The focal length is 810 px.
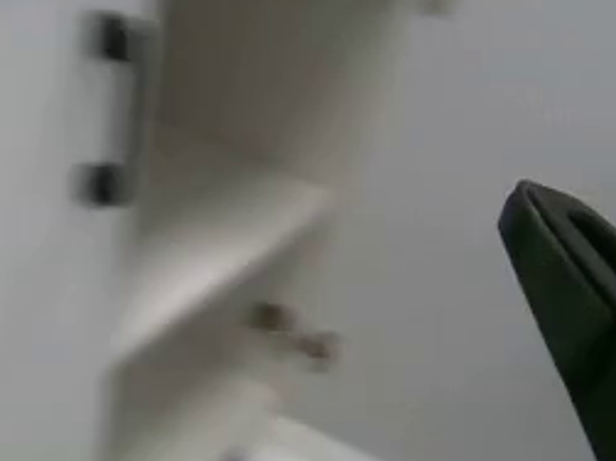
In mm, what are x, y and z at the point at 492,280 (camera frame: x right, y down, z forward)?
(168, 49, 803)

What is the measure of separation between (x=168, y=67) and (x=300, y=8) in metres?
0.151

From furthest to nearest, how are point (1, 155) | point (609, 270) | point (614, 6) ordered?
point (614, 6) → point (1, 155) → point (609, 270)

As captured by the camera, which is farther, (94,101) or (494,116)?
(494,116)

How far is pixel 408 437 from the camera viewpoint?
89.9 centimetres

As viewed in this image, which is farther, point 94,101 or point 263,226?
point 263,226

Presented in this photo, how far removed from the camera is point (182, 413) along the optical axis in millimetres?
879

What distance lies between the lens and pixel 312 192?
2.688ft

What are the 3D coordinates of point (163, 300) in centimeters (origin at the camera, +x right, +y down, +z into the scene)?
(-11.9, 5.7, 64.2)

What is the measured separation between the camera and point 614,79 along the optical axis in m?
0.707

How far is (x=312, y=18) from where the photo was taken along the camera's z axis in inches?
29.62

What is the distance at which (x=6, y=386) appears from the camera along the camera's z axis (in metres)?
0.425

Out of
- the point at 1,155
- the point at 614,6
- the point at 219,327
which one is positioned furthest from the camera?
the point at 219,327

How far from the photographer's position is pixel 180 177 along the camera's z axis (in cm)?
82.3

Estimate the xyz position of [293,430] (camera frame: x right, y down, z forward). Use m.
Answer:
(-0.020, 0.234, 0.941)

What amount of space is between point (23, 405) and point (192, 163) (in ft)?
1.433

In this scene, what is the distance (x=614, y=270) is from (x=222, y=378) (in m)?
0.850

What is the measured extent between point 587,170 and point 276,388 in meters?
0.401

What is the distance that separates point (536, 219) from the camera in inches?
4.89

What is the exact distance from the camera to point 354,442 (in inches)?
36.23

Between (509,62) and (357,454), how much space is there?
0.461m

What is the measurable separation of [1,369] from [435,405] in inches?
21.96
